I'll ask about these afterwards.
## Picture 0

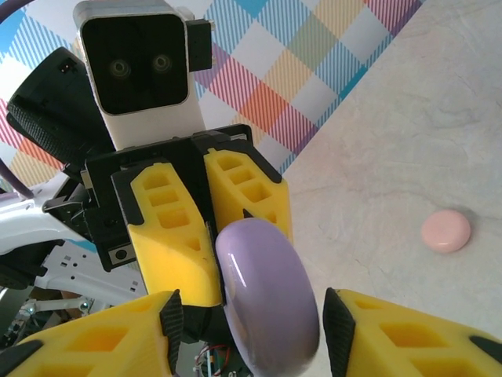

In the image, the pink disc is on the right.
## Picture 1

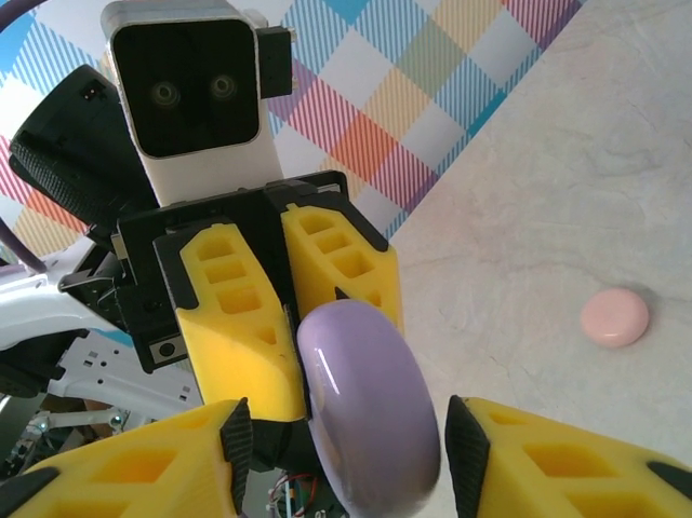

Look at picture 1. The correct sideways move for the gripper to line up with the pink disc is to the right.
